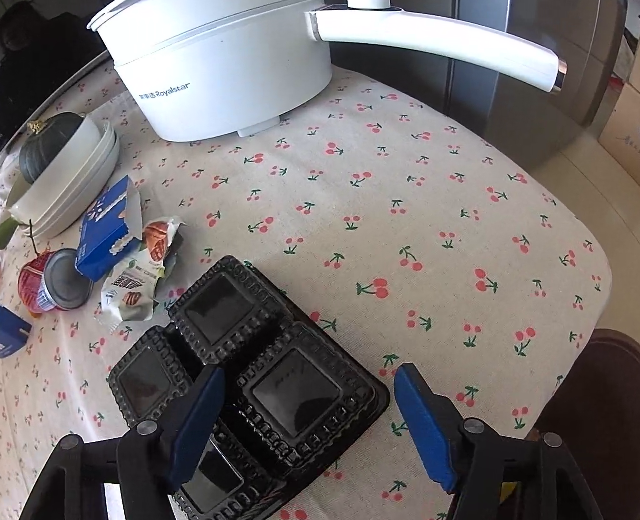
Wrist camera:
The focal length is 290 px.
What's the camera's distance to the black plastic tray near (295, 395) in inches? 4.1 inches
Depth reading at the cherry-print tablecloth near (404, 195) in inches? 7.5 inches
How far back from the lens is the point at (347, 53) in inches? 17.2 inches
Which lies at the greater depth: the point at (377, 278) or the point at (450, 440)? The point at (377, 278)
